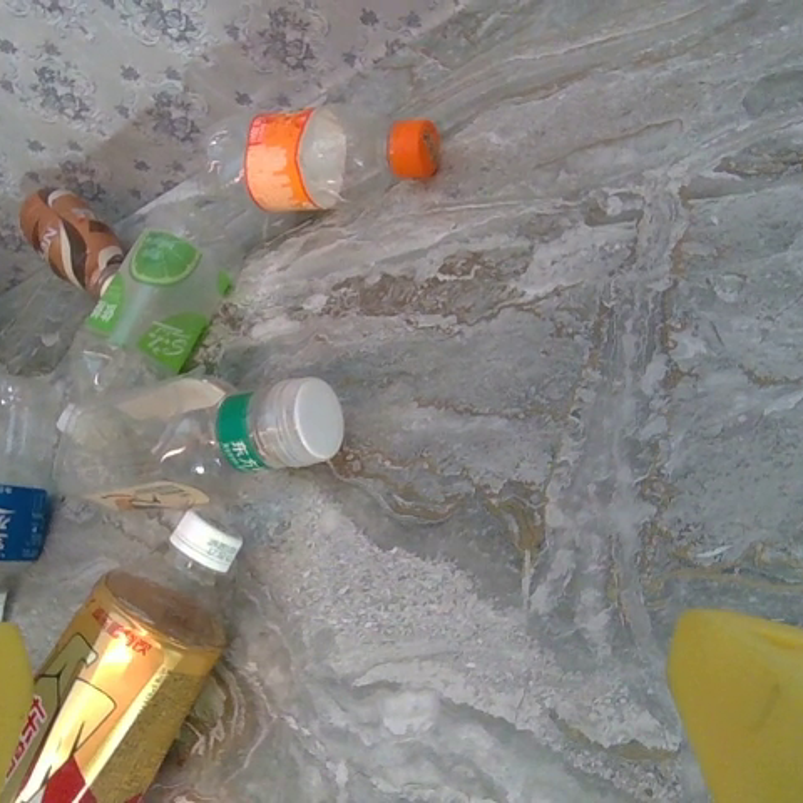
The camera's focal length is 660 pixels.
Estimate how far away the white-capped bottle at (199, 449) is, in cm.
33.7
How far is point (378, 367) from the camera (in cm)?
33.4
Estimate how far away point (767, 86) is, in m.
0.278
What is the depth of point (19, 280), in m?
0.689
